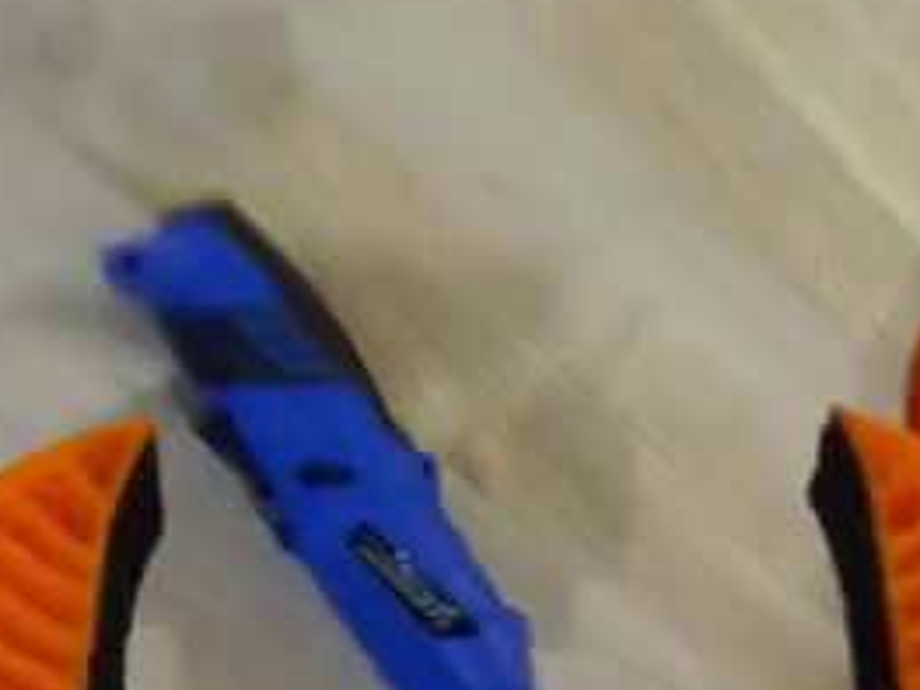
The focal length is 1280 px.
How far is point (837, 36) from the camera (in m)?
0.480
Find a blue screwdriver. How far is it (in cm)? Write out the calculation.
Location: (292, 415)
Edges: (288, 551), (427, 456)
Apparent size = sqrt((427 - 288)**2 + (551 - 456)**2) = 168 px
Real size ~ 5.2 cm
Distance from the camera = focal length * real size / apparent size = 1280 * 5.2 / 168 = 39.6 cm
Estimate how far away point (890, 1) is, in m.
0.486
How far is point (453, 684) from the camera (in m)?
0.408
